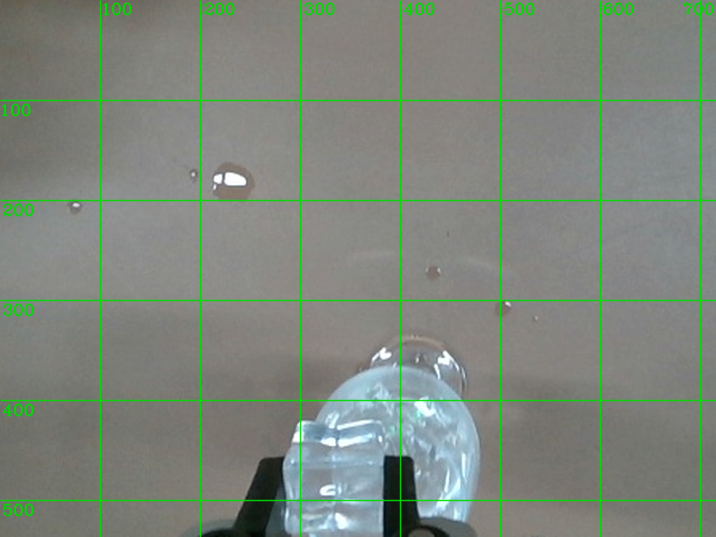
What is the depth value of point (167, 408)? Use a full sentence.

Along the camera's viewing axis, point (167, 408) is 45.4 cm out.

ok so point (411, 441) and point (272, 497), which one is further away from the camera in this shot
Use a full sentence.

Comparing point (411, 441) with point (272, 497), the object at greater depth is point (411, 441).

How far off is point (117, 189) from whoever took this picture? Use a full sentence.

Seen from the camera, point (117, 189) lies at a depth of 45.6 cm.

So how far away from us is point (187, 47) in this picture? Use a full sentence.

Point (187, 47) is at a depth of 44.5 cm.

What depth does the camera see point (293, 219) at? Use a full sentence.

Point (293, 219) is at a depth of 43.6 cm.

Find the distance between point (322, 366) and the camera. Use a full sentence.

Point (322, 366) is at a depth of 43.5 cm.

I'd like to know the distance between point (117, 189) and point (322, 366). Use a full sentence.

The actual distance between point (117, 189) and point (322, 366) is close to 19.8 cm.

